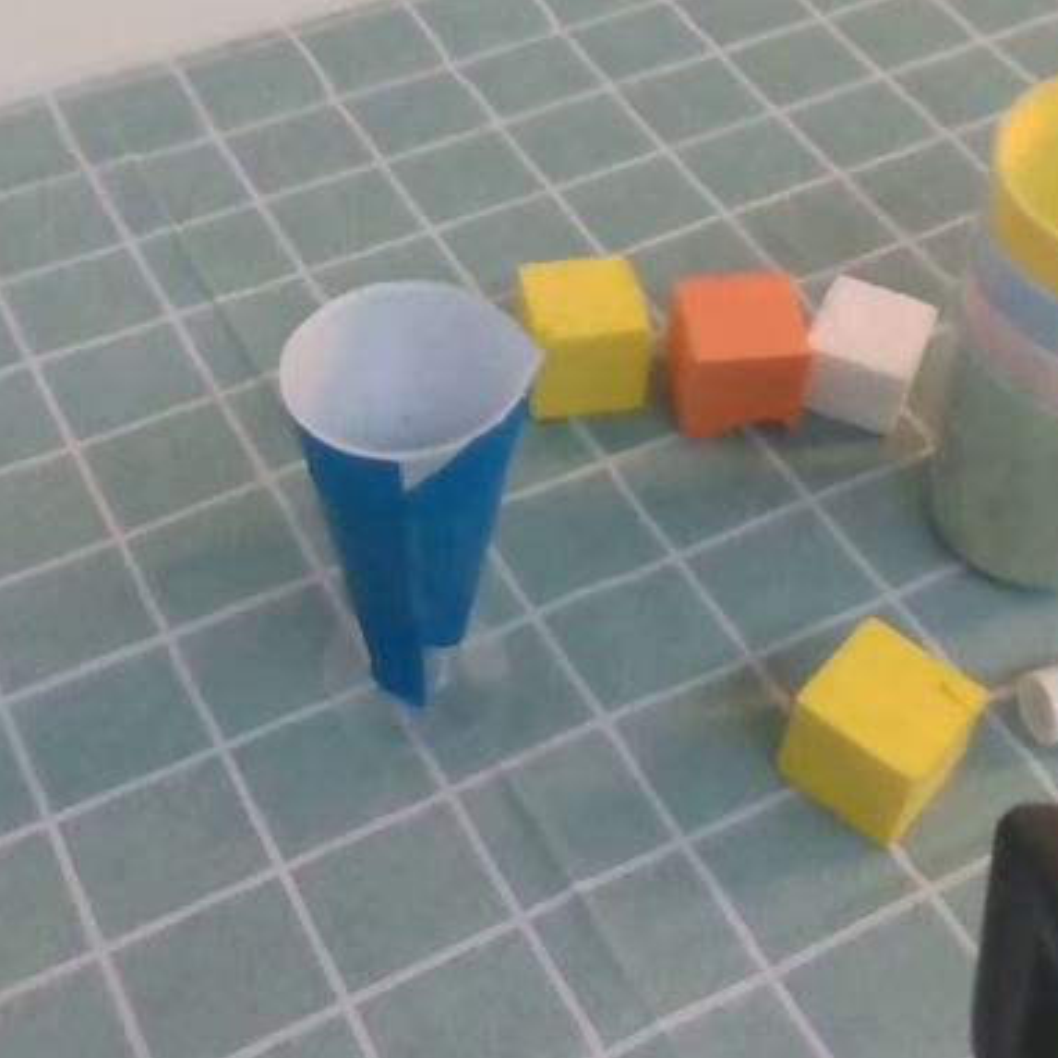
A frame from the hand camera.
the white cube depth ... 512 mm
the white cube grasp width ... 33 mm
